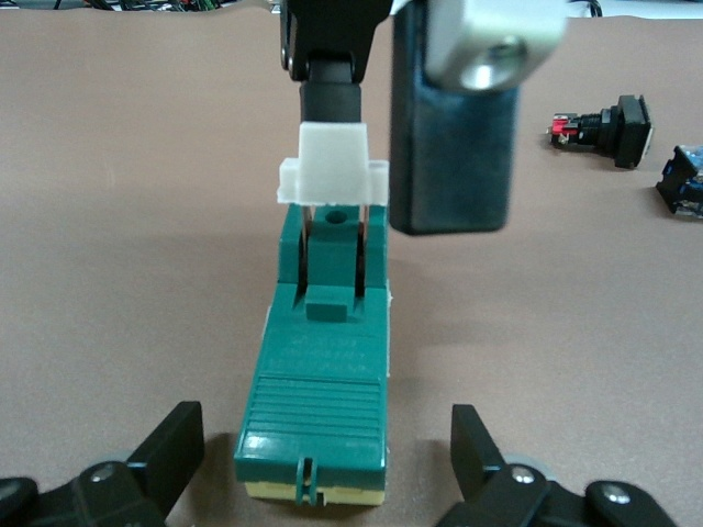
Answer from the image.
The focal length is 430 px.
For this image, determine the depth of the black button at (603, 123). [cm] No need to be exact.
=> 30
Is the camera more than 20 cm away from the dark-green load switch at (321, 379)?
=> no
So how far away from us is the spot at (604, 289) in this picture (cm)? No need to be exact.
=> 21
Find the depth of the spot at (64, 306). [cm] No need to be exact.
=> 20
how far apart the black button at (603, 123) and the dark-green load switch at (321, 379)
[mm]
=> 285
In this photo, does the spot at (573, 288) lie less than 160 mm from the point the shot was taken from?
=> no
